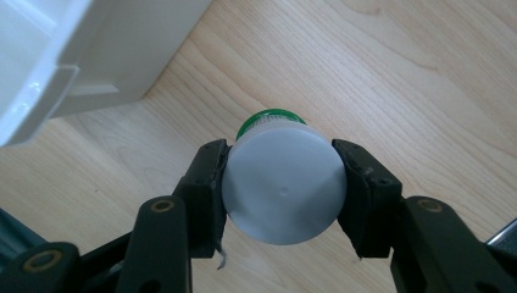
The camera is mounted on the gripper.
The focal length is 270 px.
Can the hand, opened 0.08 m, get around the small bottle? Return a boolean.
True
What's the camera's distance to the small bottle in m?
0.084 m.
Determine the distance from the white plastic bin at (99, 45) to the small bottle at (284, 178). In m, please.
0.100 m.
